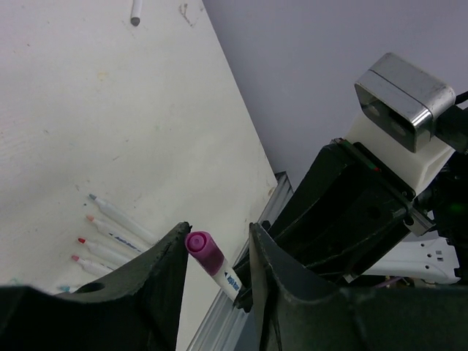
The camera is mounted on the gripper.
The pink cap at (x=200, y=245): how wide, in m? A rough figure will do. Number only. 0.01
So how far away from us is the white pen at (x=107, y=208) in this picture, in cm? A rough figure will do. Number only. 33
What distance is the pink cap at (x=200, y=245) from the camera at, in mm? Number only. 128
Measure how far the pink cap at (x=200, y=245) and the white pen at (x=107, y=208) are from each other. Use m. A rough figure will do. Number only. 0.24
